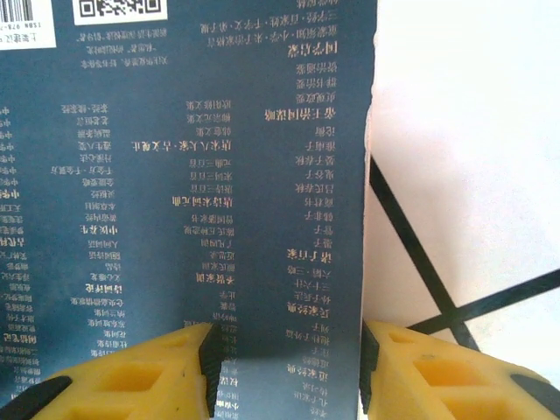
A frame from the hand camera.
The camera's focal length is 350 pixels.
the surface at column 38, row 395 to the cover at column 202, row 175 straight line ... 5.3 cm
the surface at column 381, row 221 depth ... 8.7 cm
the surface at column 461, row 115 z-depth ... 7.8 cm
